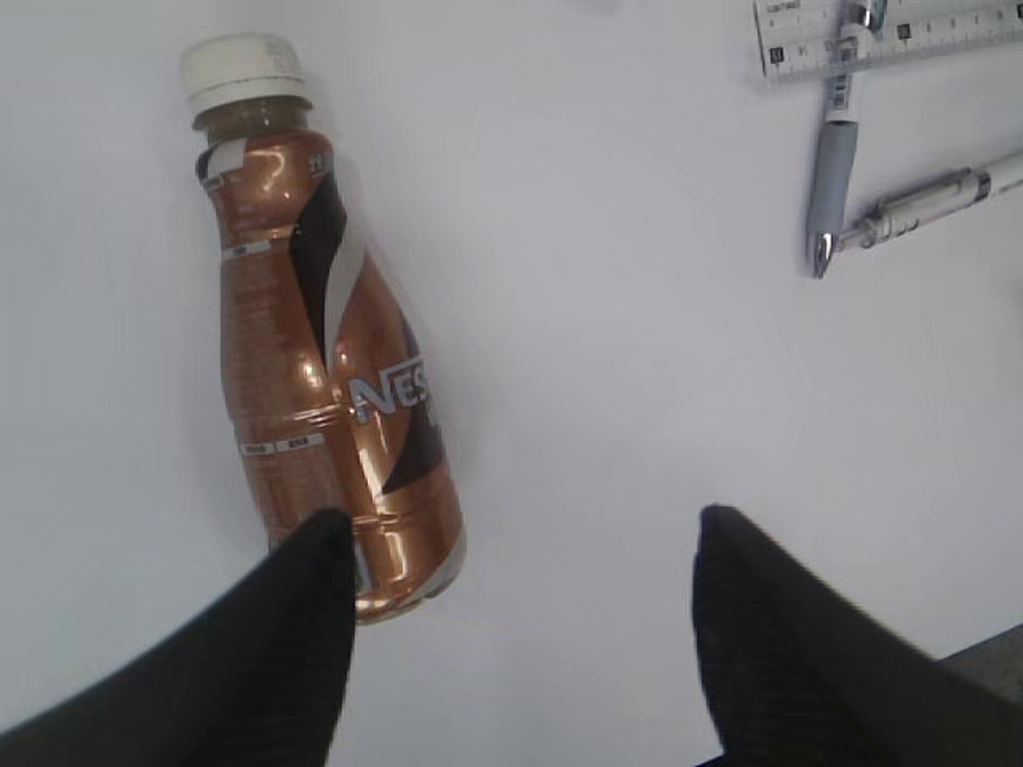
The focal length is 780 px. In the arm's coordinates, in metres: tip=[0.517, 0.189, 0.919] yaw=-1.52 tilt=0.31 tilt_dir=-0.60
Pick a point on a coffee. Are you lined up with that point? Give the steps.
Coffee: at (328, 376)
Going straight down, the gripper lands at: (443, 412)
Gap right in the picture ≈ -0.032 m
Gap up in the picture ≈ 0.015 m
Picture right, in the arm's axes = (cos(yaw), sin(yaw)) = (cos(-1.52), sin(-1.52)) = (0.051, -0.999)
Picture up, in the arm's axes = (-sin(yaw), cos(yaw)) = (0.999, 0.051)
Move = gap right × picture right + gap up × picture up = -0.032 × (0.051, -0.999) + 0.015 × (0.999, 0.051) = (0.013, 0.033) m
Target = tip + move = (0.517, 0.189) + (0.013, 0.033) = (0.530, 0.222) m
Length of the move = √(0.013² + 0.033²) = 0.035 m
Lined up (within 0.02 m)? 0.035 ≥ 0.02, so no
